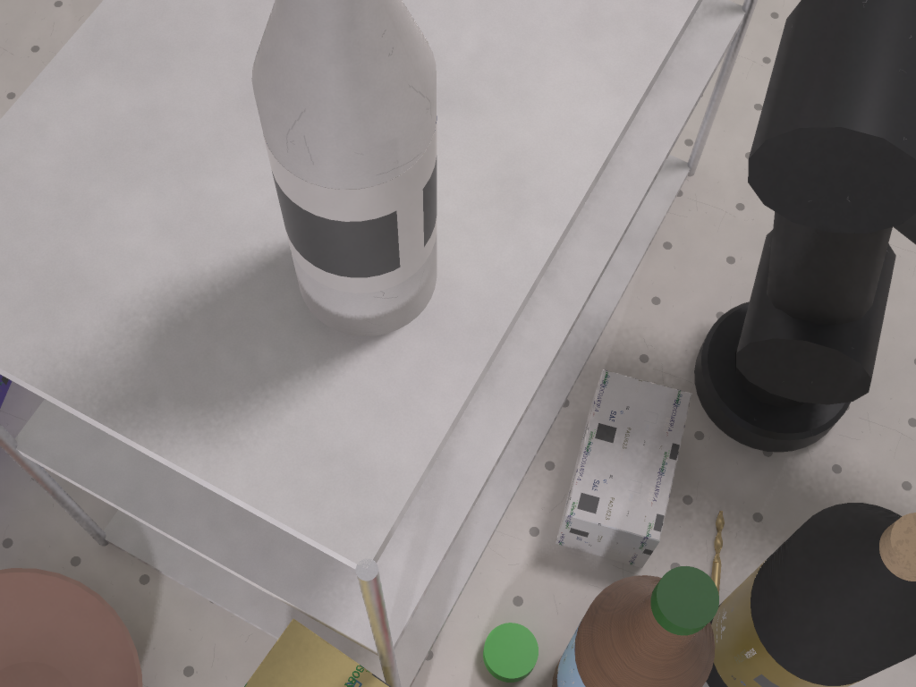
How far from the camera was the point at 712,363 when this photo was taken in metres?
0.895

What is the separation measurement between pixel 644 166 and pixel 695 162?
24.3 centimetres

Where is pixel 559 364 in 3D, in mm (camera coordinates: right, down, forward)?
(81, 17, 918)

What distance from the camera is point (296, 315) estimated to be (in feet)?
1.617

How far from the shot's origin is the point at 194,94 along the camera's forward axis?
54.0 centimetres

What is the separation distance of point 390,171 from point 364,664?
0.523 metres

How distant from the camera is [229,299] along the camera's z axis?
1.625 ft

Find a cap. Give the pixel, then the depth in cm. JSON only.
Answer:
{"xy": [510, 652], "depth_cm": 81.7}

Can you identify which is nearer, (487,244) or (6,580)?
(487,244)

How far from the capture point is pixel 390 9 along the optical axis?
13.46 inches

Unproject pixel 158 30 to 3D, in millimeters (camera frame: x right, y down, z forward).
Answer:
(-144, -150, 555)

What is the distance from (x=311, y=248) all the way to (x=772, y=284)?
424 mm

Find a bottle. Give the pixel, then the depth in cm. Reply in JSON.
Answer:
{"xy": [645, 634], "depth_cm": 59.4}

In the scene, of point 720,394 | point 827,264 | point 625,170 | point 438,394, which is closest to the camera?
point 438,394

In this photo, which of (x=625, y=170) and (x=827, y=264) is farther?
(x=625, y=170)

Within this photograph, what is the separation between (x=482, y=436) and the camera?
68.1 cm

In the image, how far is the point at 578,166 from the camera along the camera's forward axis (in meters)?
0.526

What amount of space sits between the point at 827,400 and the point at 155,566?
19.60 inches

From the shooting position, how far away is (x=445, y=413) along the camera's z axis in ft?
1.558
